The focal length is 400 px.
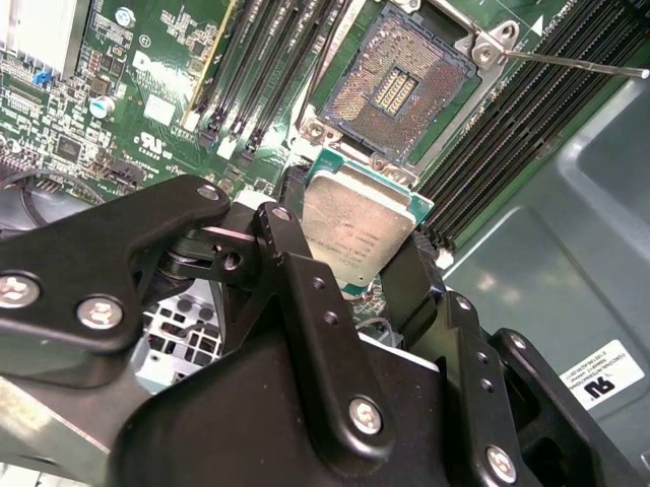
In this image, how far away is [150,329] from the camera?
27.1cm

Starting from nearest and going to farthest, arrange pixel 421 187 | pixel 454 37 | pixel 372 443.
pixel 372 443, pixel 454 37, pixel 421 187

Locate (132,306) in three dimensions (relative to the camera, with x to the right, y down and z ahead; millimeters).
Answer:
(-32, 11, 68)

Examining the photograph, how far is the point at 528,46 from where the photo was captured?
0.180 meters

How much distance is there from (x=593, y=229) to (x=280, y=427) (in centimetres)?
16.7

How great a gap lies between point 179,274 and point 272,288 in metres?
0.030

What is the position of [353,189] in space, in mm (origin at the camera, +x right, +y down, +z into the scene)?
(11, -19, 150)

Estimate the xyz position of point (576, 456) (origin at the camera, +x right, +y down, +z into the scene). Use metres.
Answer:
(0.055, 0.047, 0.086)

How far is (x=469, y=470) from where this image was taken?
0.218 ft

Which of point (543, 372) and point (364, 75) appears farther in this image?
point (364, 75)

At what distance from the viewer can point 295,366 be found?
75mm

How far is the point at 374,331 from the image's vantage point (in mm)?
288

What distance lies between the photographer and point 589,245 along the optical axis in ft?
0.557

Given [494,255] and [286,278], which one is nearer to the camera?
[286,278]

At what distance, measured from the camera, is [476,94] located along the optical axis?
19.2 centimetres

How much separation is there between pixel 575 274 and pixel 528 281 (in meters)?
0.024

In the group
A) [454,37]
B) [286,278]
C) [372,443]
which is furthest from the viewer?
[454,37]

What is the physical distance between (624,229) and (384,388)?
0.140 meters

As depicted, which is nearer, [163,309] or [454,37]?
[454,37]

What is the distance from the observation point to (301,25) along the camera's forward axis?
176 mm

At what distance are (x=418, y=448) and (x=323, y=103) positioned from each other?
0.161 m

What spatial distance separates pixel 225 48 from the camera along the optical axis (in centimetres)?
18.2

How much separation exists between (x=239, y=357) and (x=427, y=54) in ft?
0.533
